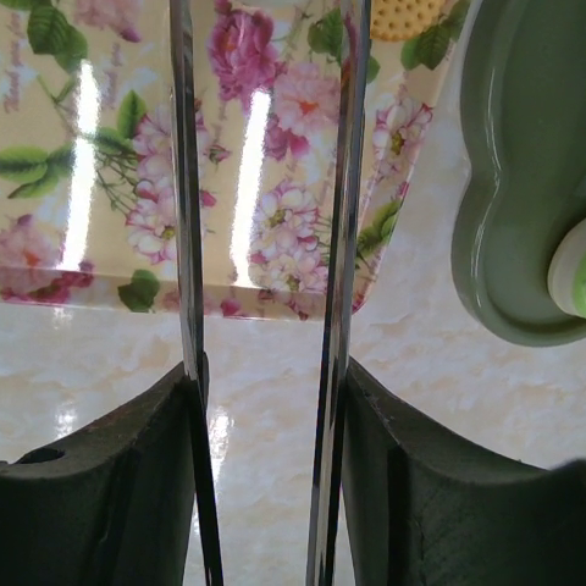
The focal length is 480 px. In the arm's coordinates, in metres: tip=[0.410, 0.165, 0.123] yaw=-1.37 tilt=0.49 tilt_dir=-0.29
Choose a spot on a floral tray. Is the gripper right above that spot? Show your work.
Floral tray: at (33, 192)
Going straight down, the gripper lands at: (222, 253)
Offset right in the image ~ -0.080 m
Offset up in the image ~ 0.036 m
Image right, in the arm's axes = (cos(yaw), sin(yaw)) = (cos(-1.37), sin(-1.37)) = (0.199, -0.980)
Image up, in the arm's axes = (-sin(yaw), cos(yaw)) = (0.980, 0.199)
Move = offset right * image right + offset up * image up = -0.080 * (0.199, -0.980) + 0.036 * (0.980, 0.199) = (0.019, 0.086) m
Target = tip + move = (0.410, 0.165) + (0.019, 0.086) = (0.429, 0.251) m
Length of the move = sqrt(0.019**2 + 0.086**2) = 0.088 m
Lined up (within 0.02 m)? 0.088 >= 0.02, so no
